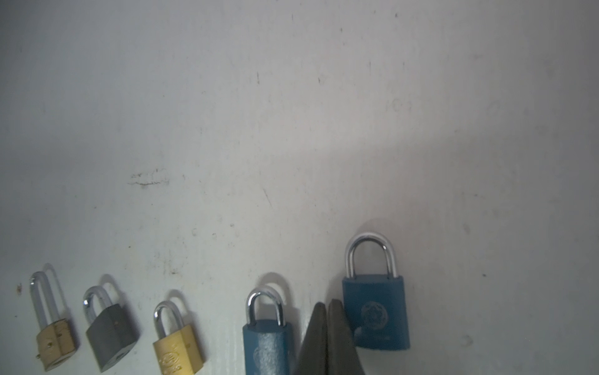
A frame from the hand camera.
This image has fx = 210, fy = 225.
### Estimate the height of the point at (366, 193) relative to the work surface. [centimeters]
0.0 centimeters

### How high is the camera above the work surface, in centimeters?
9.7 centimeters

